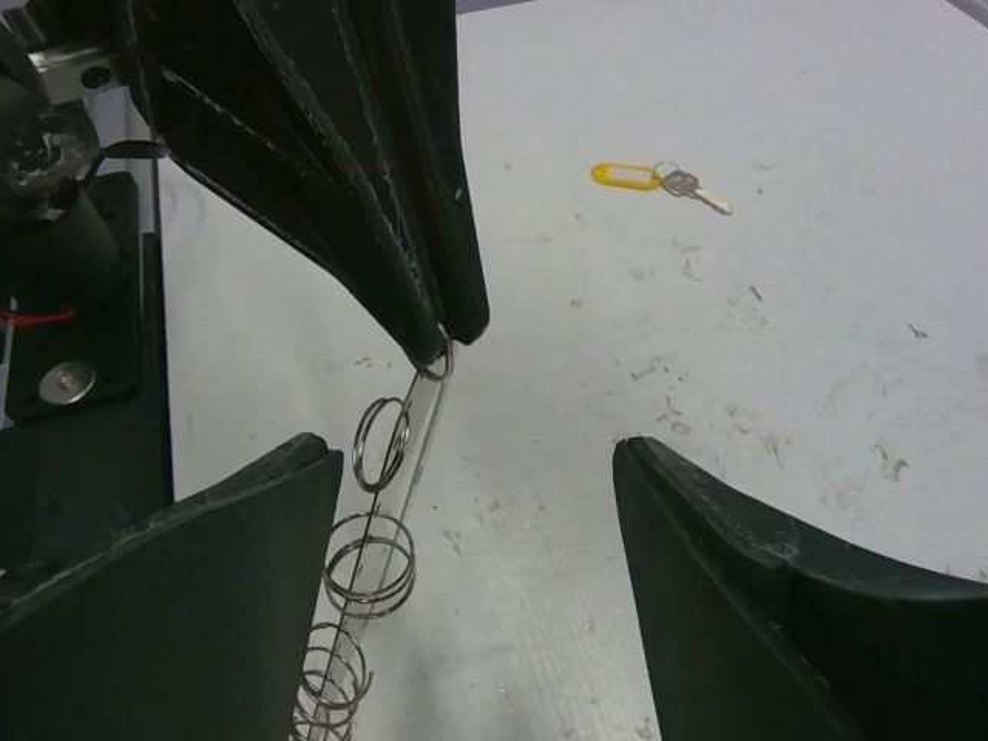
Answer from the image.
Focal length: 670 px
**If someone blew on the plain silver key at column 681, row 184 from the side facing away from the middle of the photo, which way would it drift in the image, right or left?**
left

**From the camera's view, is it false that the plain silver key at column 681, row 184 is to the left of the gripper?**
yes

